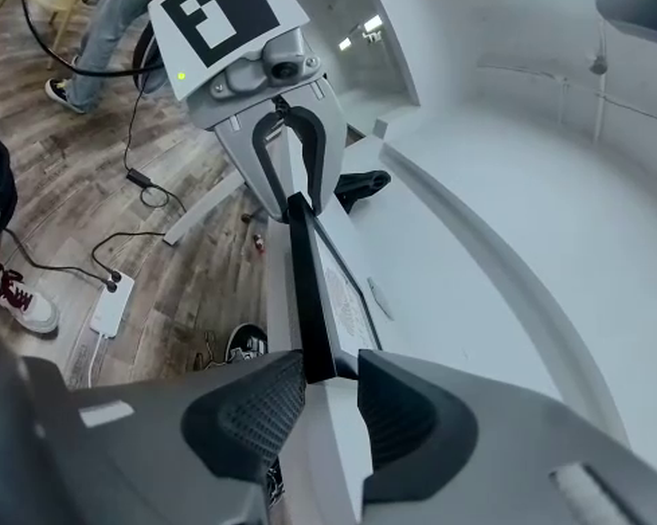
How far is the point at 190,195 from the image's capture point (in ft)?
3.379

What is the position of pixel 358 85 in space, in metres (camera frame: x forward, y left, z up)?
(4.937, -0.878, 5.469)

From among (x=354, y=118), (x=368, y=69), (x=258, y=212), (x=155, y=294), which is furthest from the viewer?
(x=368, y=69)

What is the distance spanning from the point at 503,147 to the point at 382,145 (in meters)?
1.357

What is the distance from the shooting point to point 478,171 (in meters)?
1.228

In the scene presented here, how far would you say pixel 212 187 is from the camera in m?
1.259

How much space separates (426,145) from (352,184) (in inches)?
39.29

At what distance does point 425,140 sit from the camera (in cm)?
177.7

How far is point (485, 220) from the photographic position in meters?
1.019

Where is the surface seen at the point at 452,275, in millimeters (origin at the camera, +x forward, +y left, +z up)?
(1112, -751, -88)

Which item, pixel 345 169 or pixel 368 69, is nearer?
pixel 345 169

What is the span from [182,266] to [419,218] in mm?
1570

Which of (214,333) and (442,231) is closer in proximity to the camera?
(214,333)

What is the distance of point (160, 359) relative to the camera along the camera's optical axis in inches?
21.83

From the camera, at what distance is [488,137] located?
4.430 feet

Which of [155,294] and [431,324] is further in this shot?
[431,324]

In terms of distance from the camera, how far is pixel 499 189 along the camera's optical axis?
3.494 feet

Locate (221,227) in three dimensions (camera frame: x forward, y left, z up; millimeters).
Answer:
(1176, 675, 214)

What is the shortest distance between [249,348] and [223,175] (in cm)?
131.1

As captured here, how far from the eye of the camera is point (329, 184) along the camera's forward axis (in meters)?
0.174

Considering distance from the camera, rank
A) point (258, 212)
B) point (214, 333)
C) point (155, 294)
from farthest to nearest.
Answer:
point (258, 212), point (214, 333), point (155, 294)

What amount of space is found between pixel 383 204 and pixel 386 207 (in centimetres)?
5.5

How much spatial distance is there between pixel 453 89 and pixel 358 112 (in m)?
2.153
